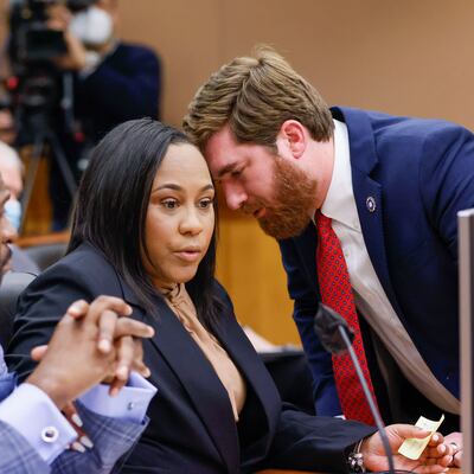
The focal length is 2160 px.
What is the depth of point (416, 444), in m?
4.29
